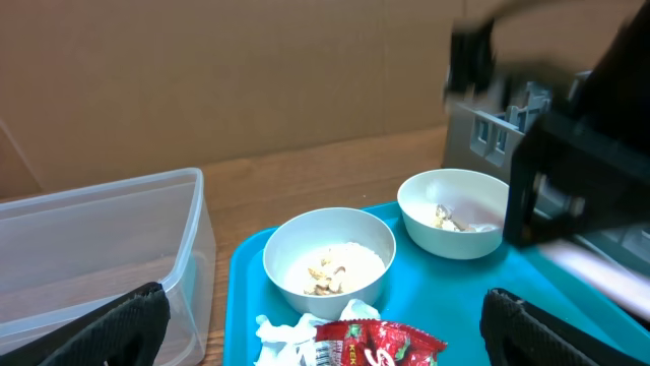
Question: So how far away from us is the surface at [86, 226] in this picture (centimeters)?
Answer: I'd estimate 35 cm.

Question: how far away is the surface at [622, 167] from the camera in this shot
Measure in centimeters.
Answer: The camera is 14 cm from the surface at [622, 167].

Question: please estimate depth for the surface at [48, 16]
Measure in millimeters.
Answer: Looks like 475 mm.

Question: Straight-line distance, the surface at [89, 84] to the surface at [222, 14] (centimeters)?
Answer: roughly 24 cm

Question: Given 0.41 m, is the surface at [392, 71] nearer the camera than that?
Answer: nope

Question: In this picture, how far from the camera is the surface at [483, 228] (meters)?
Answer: 0.35 m from the camera.

